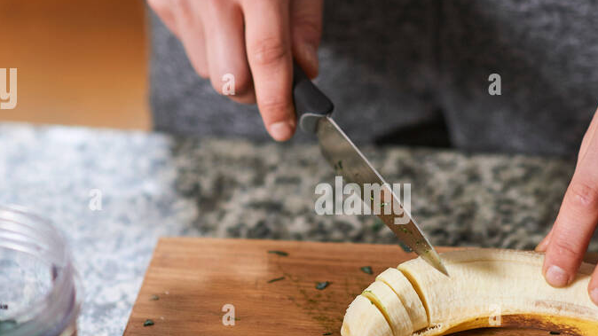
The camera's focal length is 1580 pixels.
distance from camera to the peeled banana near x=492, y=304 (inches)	30.0
